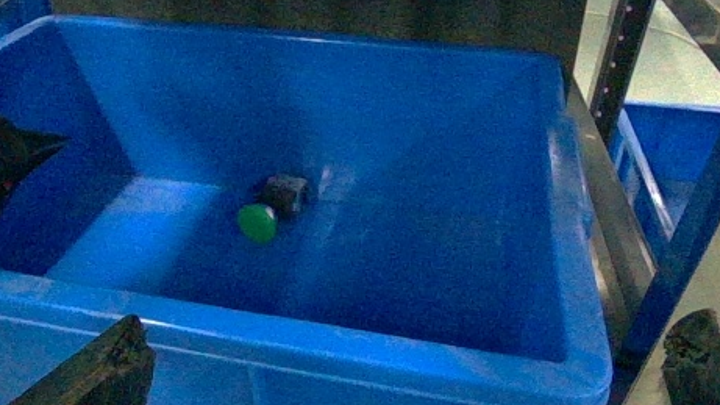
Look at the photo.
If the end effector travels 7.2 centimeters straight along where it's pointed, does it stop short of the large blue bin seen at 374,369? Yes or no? Yes
